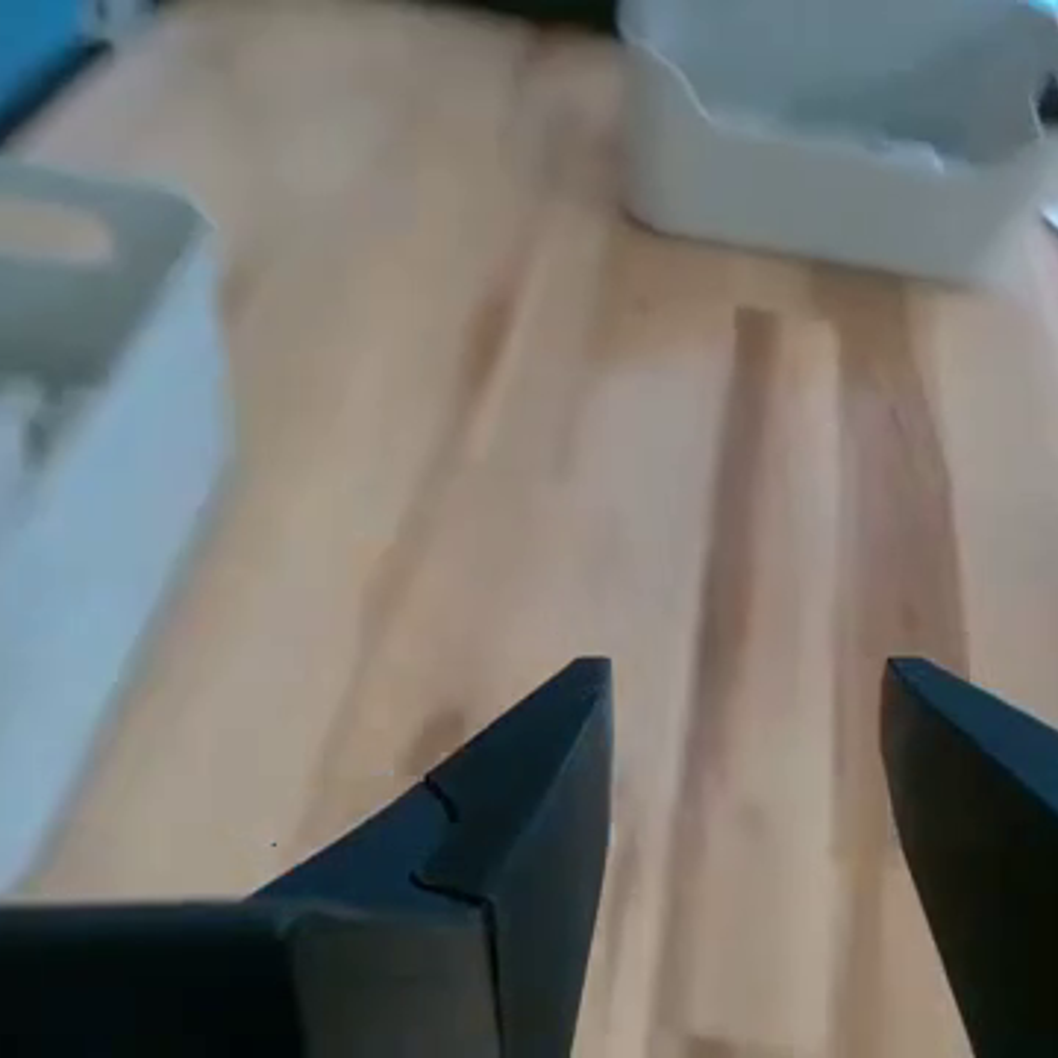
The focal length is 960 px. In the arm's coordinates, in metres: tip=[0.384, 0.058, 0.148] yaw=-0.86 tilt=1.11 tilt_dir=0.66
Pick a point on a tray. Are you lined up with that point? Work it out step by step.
Tray: pixel (844, 163)
Where the gripper would land if lowered vertically: (644, 1056)
Gap right in the picture ≈ 0.067 m
Gap up in the picture ≈ 0.308 m
Picture right, in the arm's axes = (cos(yaw), sin(yaw)) = (cos(-0.86), sin(-0.86)) = (0.652, -0.758)
Picture up, in the arm's axes = (-sin(yaw), cos(yaw)) = (0.758, 0.652)
Move = gap right × picture right + gap up × picture up = 0.067 × (0.652, -0.758) + 0.308 × (0.758, 0.652) = (0.277, 0.150) m
Goal = tip + move = (0.384, 0.058) + (0.277, 0.150) = (0.661, 0.208) m
Distance to move = √(0.277² + 0.150²) = 0.315 m
Lined up (within 0.02 m)? 0.315 ≥ 0.02, so no
